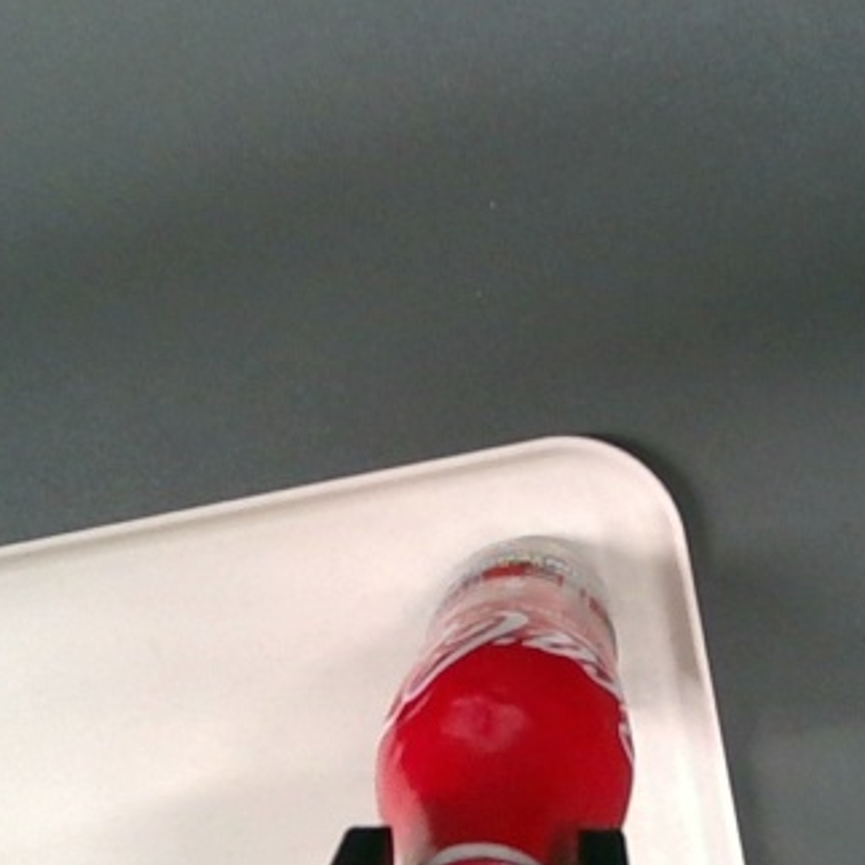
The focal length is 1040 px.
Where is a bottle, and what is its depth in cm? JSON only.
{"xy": [507, 759], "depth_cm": 15.5}
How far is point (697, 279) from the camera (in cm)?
29.0
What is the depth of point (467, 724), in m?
0.163
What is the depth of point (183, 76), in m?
0.294
